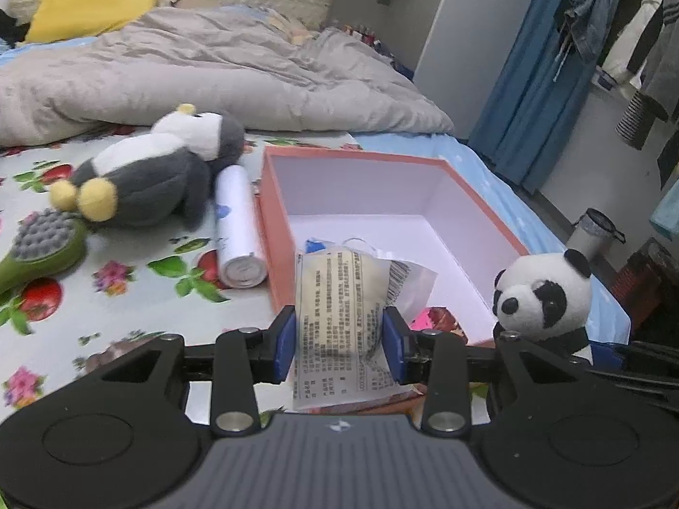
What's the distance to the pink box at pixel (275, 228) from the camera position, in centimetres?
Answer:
Looks like 40.8 centimetres.
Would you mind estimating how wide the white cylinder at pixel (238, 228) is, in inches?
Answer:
About 2.1 inches, judging by the image.
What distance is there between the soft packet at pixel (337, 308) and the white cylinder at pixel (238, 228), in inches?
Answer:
That's roughly 12.4 inches.
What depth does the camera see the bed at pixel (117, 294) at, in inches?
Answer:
I'd estimate 14.5 inches.
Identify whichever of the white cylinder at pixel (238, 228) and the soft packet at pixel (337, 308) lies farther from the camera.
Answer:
I'd go with the white cylinder.
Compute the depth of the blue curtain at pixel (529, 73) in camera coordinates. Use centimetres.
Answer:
200.8 centimetres from the camera.
